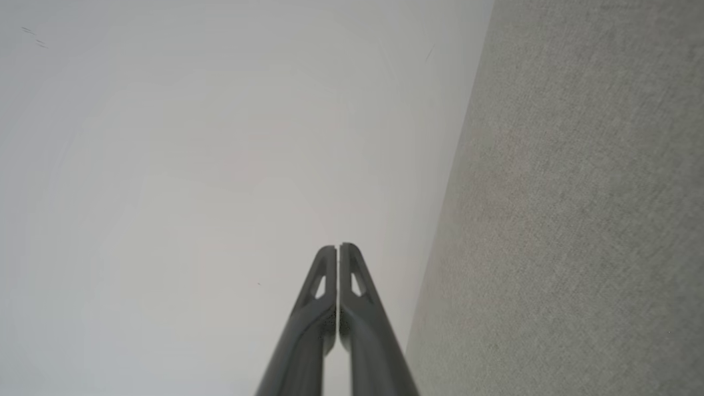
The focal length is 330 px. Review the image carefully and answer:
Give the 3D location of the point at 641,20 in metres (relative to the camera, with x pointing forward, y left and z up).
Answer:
(0.154, -0.134, 0.082)

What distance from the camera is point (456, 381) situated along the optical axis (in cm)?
35.0

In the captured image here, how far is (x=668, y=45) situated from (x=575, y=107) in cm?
5.6

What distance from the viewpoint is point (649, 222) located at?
5.85 inches

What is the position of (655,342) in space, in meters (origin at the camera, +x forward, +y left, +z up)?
(0.144, -0.130, -0.062)

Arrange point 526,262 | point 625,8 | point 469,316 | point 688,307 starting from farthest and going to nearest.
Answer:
point 469,316 > point 526,262 > point 625,8 > point 688,307

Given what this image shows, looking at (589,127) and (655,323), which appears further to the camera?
(589,127)

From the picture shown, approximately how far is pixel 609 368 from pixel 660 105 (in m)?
0.13

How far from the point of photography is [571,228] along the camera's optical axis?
19.5cm

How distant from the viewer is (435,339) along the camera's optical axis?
1.403 ft

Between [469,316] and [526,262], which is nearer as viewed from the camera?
[526,262]

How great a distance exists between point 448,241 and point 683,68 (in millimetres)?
285

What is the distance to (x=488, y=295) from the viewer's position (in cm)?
28.9

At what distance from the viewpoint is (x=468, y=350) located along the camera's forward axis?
324 mm

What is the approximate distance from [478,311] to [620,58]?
220mm

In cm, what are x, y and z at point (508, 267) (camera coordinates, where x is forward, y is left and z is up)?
(25.9, -12.0, -5.4)

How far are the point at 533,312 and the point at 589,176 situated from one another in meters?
0.10

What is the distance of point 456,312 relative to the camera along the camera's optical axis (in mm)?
361

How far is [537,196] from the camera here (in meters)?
0.23

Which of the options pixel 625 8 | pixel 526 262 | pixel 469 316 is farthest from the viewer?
pixel 469 316

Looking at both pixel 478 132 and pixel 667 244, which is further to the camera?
pixel 478 132

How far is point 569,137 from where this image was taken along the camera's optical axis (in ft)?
0.66

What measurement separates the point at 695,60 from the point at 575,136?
2.68 inches
